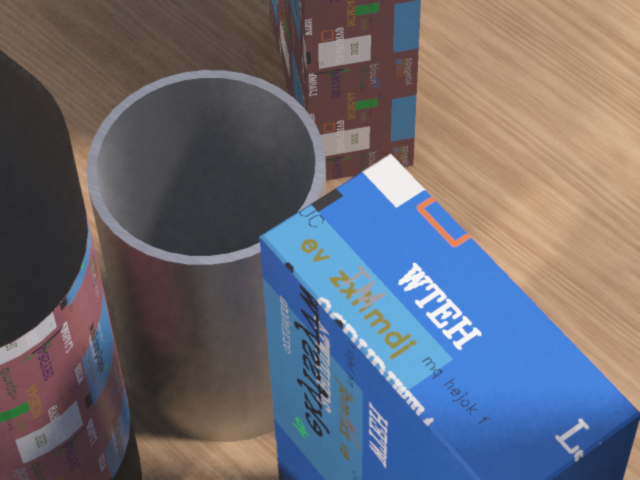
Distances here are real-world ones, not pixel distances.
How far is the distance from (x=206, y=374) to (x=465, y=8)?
21.8cm

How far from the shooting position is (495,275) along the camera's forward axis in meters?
0.44

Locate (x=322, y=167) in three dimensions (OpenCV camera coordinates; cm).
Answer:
(0.1, -2.2, 54.9)

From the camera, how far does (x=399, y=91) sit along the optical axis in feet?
2.12

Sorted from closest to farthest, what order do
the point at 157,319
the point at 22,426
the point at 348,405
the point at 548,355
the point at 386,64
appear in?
the point at 548,355
the point at 348,405
the point at 22,426
the point at 157,319
the point at 386,64

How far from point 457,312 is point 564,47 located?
11.93 inches

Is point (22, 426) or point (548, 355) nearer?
point (548, 355)

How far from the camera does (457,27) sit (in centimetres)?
72.4

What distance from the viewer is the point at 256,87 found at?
567 mm

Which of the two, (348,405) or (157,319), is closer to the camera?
(348,405)

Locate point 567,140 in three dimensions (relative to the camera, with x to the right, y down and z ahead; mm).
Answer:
(94, -38, 693)

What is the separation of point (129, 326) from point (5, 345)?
4.48 inches

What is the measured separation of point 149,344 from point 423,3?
21.8cm

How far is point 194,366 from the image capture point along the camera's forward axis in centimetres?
58.3

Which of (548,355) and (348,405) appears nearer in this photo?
(548,355)

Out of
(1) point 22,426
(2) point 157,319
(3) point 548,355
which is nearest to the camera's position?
(3) point 548,355

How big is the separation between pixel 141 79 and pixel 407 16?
140 millimetres

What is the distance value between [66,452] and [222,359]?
0.214 ft

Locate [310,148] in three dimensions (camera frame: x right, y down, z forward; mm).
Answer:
(-3, -28, 561)

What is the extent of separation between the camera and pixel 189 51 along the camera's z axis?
719 mm

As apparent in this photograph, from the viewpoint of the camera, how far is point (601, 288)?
25.85 inches

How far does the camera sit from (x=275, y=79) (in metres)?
0.71

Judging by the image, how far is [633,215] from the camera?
26.51 inches
